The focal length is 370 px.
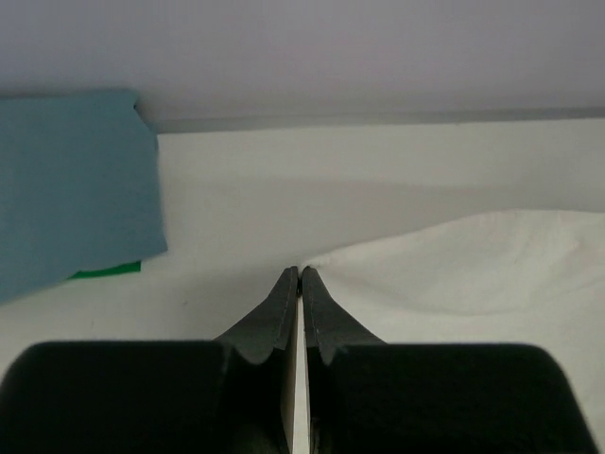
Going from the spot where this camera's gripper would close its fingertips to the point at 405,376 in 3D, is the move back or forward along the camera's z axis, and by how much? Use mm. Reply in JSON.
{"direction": "back", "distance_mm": 117}

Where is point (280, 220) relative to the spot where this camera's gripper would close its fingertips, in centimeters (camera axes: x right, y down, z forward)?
(-3.3, -3.4, 37.6)

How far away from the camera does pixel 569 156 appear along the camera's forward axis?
61.6cm

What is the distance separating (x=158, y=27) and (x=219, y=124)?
0.18 m

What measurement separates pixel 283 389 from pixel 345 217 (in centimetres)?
48.7

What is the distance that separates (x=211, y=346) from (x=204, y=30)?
466mm

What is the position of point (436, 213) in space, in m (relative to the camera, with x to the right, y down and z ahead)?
(0.196, -0.029, 0.551)

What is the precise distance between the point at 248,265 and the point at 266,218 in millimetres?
72

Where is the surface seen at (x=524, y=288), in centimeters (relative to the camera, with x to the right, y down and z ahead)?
(31.0, 7.9, 51.9)

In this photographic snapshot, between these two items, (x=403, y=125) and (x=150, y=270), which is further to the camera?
(x=403, y=125)

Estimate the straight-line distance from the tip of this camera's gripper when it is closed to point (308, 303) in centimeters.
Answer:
4.5

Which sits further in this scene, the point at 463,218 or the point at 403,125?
the point at 403,125

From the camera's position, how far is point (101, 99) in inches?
18.88

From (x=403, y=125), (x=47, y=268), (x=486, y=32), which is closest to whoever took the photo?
(x=47, y=268)

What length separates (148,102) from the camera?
52.1cm

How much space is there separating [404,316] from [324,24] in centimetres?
37.6

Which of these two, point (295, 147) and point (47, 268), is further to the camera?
point (295, 147)

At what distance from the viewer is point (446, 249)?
52.5 cm

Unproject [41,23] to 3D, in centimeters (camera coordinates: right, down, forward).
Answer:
(-28.0, -22.2, 39.0)

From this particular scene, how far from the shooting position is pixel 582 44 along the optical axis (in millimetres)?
502

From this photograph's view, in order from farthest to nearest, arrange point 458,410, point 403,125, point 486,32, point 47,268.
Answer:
point 403,125
point 486,32
point 47,268
point 458,410

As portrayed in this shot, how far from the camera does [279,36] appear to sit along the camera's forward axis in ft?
1.44

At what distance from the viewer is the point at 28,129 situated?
44.5 centimetres

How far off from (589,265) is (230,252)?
1.737 feet

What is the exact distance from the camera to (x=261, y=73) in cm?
49.2

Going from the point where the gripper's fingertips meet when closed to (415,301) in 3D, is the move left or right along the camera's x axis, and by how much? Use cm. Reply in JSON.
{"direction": "right", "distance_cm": 15.1}

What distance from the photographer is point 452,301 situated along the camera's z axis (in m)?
0.50
